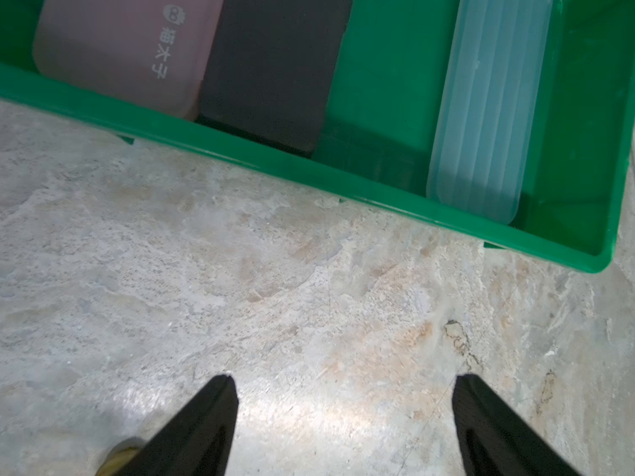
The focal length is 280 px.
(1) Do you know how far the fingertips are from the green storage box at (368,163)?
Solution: approx. 144 mm
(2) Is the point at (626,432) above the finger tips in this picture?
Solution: no
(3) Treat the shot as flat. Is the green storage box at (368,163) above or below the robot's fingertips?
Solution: above
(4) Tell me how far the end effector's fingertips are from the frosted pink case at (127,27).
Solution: approx. 190 mm
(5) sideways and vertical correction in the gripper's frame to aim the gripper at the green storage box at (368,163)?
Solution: right: 16 mm and up: 33 mm
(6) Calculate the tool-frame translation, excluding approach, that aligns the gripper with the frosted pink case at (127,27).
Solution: left: 112 mm and up: 108 mm
